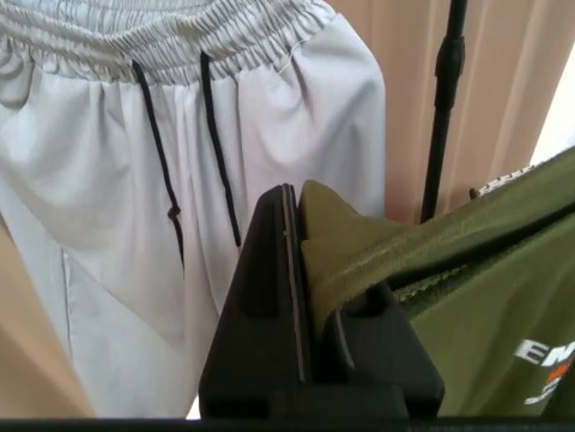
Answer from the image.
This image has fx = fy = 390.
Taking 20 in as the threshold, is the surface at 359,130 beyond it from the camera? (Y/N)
N
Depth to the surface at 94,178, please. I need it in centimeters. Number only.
33.8
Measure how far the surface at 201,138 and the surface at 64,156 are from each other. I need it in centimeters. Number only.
15.3
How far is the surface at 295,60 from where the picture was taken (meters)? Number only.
0.204
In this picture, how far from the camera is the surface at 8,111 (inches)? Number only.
13.2
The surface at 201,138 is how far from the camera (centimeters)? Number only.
25.9
